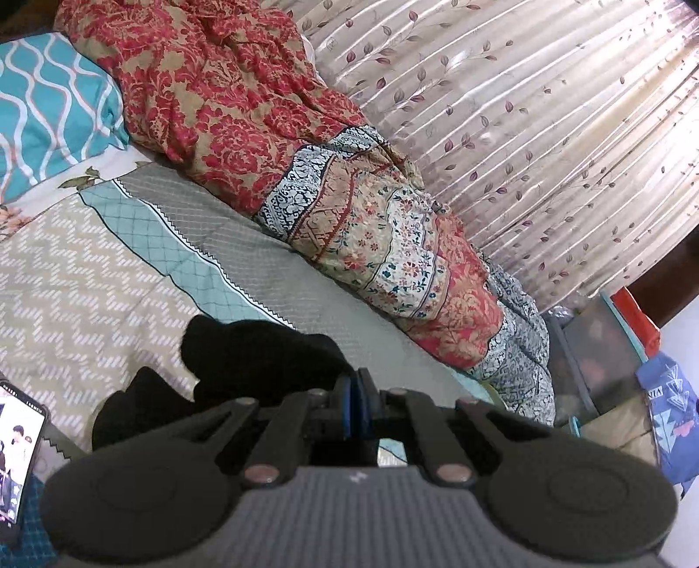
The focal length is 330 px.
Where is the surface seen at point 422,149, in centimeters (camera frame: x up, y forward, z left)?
(56.0, 109.5, -23.7)

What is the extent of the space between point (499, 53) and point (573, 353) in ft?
4.11

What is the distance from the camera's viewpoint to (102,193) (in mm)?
366

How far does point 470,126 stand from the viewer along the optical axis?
1015 mm

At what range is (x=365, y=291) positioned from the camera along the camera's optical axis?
67.3 centimetres

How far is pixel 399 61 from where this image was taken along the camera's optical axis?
909 mm

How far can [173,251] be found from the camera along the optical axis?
427mm

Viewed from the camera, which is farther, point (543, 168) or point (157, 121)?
point (543, 168)

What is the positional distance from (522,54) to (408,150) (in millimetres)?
603

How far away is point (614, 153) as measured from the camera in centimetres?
93.5

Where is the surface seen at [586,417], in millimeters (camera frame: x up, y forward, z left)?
(-429, 925, -836)

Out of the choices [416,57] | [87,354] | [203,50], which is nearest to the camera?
[87,354]

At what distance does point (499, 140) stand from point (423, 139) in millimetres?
290

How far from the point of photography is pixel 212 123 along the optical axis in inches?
19.81

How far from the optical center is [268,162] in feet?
1.82

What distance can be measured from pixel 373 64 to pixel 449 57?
271mm

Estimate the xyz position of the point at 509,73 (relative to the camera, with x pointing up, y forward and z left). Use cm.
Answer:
(81.9, 86.5, -54.2)

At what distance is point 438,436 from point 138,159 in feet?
2.11

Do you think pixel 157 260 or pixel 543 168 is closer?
pixel 157 260

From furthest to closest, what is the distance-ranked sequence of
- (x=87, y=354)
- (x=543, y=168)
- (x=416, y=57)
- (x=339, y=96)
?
(x=543, y=168) → (x=416, y=57) → (x=339, y=96) → (x=87, y=354)

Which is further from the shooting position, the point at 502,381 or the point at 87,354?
the point at 502,381

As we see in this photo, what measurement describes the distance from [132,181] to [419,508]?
1.935 ft

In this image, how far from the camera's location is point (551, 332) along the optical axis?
1.30 m
